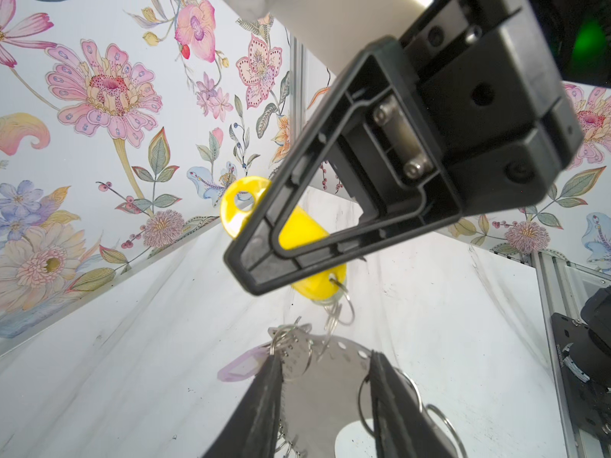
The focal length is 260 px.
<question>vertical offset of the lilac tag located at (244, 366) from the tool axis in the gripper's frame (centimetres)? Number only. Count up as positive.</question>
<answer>-25.7</answer>
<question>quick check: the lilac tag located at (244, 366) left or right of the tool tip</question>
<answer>left</answer>
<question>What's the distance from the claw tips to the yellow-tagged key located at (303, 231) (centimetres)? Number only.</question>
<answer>4.9</answer>
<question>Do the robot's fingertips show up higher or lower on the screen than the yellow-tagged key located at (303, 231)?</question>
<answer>lower</answer>
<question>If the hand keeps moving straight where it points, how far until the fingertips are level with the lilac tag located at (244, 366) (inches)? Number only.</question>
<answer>7.4</answer>
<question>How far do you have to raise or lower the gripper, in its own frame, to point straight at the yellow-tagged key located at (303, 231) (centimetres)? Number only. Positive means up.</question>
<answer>4.6</answer>
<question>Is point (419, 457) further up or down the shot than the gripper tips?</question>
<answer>down</answer>
